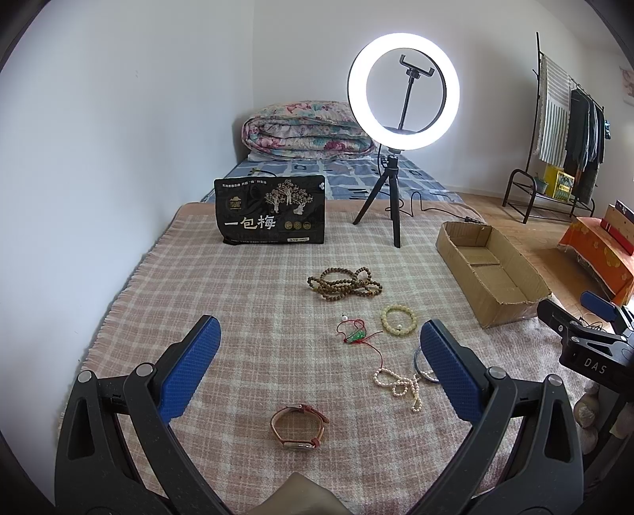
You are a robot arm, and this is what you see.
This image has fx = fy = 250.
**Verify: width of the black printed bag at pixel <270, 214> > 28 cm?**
No

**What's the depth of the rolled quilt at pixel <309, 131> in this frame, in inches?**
45.7 in

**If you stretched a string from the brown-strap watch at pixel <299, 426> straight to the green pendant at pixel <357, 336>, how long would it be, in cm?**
15.1 cm

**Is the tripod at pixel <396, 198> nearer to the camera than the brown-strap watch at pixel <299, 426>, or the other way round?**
The brown-strap watch

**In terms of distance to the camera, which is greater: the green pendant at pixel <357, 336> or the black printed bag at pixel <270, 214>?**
The black printed bag

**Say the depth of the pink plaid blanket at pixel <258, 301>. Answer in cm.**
38.3 cm

